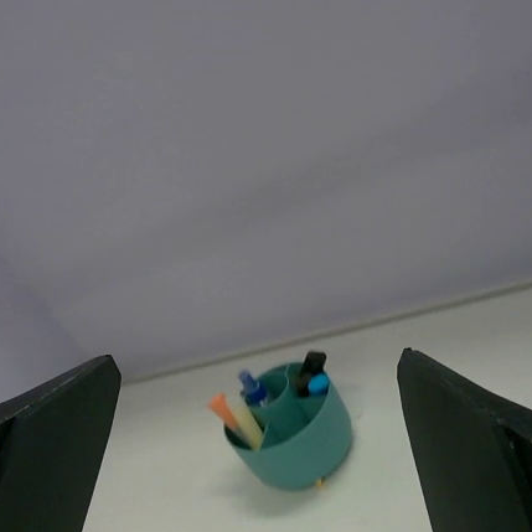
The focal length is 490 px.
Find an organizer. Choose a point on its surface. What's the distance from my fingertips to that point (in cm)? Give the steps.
Where the fingertips would meet: at (256, 364), depth ≈ 14.9 cm
Organizer: at (305, 443), depth ≈ 54.9 cm
Forward = object depth - fingertip depth = 54.9 - 14.9 = 40.0 cm
Right of the fingertips ≈ 4.1 cm
Down from the fingertips ≈ 14.0 cm
Total distance = √(forward² + right² + down²) = √(40.0² + 4.1² + 14.0²) = 42.6 cm
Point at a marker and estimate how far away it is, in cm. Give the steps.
Position in the image: (256, 393)
Edge pixels: (247, 371), (259, 405)
Size in the image = √((259 - 247)² + (405 - 371)²) = 36 px
True size ≈ 4.4 cm
Depth = focal length · true size / size in the image = 490 · 4.4 / 36 = 59.9 cm
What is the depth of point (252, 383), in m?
0.579
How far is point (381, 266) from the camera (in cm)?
78.2
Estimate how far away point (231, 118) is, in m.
0.702
